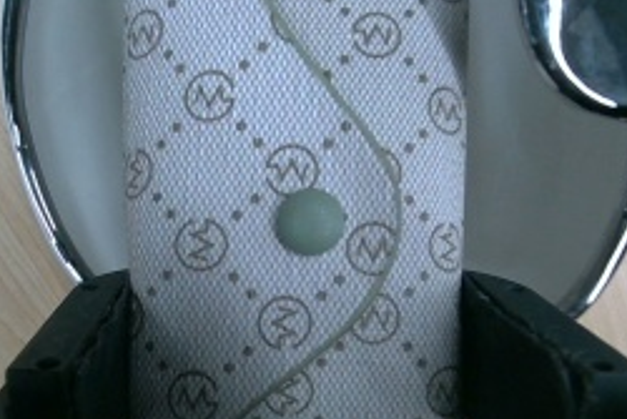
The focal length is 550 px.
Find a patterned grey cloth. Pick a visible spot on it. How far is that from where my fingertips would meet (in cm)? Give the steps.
Where the fingertips would meet: pixel (290, 304), depth ≈ 11.2 cm
Patterned grey cloth: pixel (294, 81), depth ≈ 8.4 cm
Ahead = object depth - fingertip depth = 8.4 - 11.2 = -2.8 cm
Right of the fingertips ≈ -0.2 cm
Down from the fingertips ≈ -3.6 cm
Total distance = √(ahead² + right² + down²) = √((-2.8)² + (-0.2)² + (-3.6)²) = 4.6 cm
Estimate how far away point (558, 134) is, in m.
0.113
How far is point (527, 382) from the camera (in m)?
0.074
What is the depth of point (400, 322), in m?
0.087
